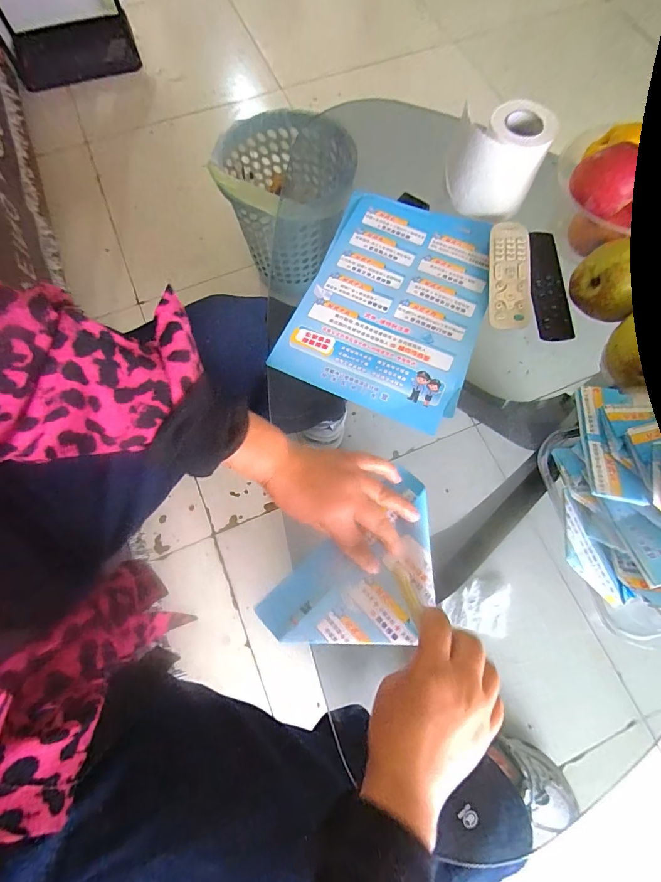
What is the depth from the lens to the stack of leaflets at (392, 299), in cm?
47.9
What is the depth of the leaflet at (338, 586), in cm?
38.3
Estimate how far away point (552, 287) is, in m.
0.45
